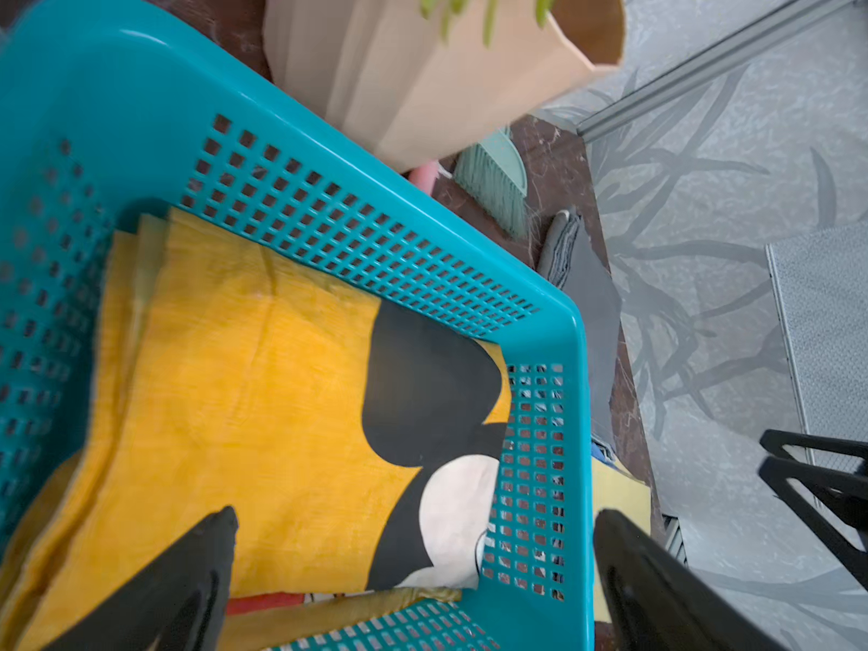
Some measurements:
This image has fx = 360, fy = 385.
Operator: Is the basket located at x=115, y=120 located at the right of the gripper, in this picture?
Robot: Nope
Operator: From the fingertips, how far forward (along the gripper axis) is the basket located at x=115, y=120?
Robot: 90mm
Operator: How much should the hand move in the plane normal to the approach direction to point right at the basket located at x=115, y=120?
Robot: Left 110mm; up 90mm
